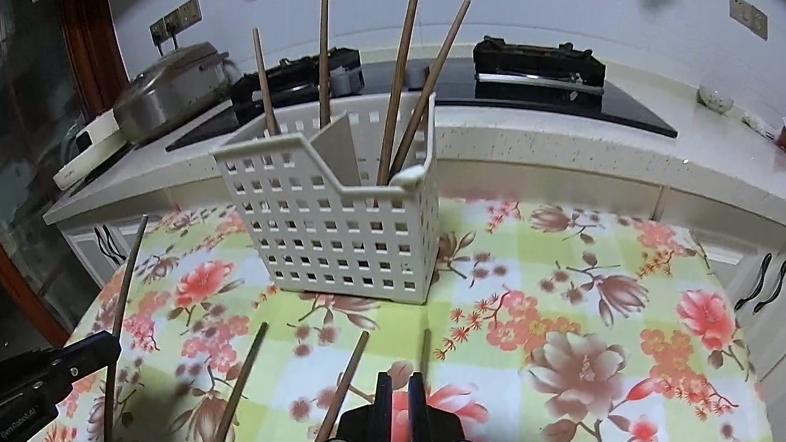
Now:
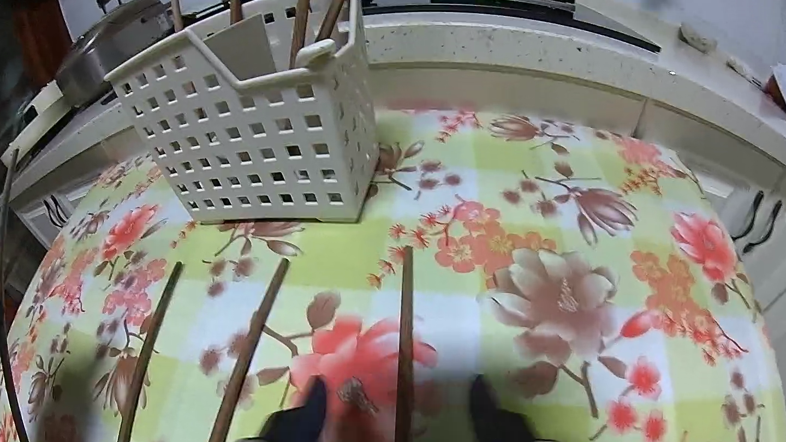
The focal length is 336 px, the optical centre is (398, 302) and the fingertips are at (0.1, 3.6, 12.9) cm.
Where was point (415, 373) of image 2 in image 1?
[472, 427]
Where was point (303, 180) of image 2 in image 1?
[385, 270]
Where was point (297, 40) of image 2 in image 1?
[385, 151]
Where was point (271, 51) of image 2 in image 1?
[354, 147]
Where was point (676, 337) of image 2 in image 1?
[673, 398]
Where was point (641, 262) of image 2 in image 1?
[649, 339]
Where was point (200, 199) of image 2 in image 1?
[286, 271]
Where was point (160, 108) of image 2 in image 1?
[263, 192]
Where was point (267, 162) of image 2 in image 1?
[356, 252]
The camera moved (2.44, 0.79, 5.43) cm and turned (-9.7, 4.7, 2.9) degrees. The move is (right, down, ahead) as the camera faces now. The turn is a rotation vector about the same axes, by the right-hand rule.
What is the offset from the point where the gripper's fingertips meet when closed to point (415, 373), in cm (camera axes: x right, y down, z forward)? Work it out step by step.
Match in image 1: (472, 427)
Lens distortion: too large to triangulate
Depth by eye ≈ 15.7 cm
Right of the camera = (x - centre x) · depth / focal length = (415 - 398) · 15.7 / 336 = 0.8 cm
Down from the camera = (y - centre y) · depth / focal length = (373 - 302) · 15.7 / 336 = 3.3 cm
Offset = (right, down, depth) - fingertips = (0.8, 3.3, 15.7) - (0.1, 3.6, 12.9) = (0.7, -0.3, 2.8) cm
Between the fingers? no
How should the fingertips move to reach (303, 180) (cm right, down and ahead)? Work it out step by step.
Match in image 1: (385, 270)
Lens distortion: too large to triangulate
Depth by eye ≈ 18.5 cm
Right of the camera ≈ -5.6 cm
Down from the camera ≈ -7.2 cm
Offset = (right, down, depth) - fingertips = (-5.6, -7.2, 18.5) - (0.1, 3.6, 12.9) = (-5.7, -10.8, 5.6) cm
Between the fingers? no
